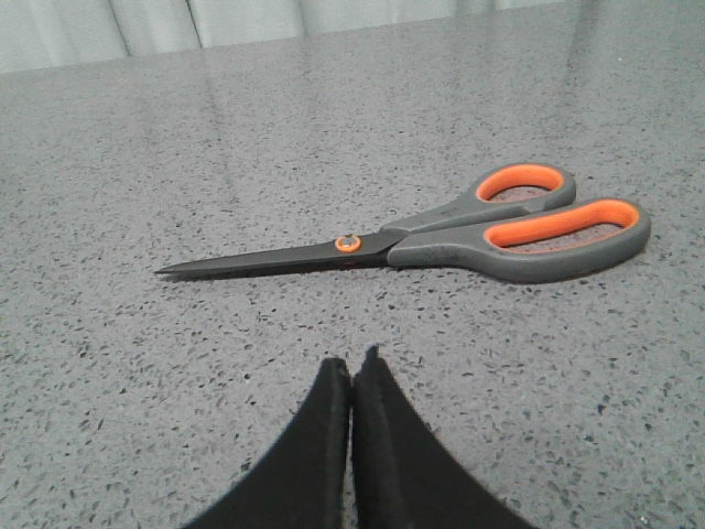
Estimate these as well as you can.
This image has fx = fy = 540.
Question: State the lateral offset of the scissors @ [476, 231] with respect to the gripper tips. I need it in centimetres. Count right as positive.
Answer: 5.2

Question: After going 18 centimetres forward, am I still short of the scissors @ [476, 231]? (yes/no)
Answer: no

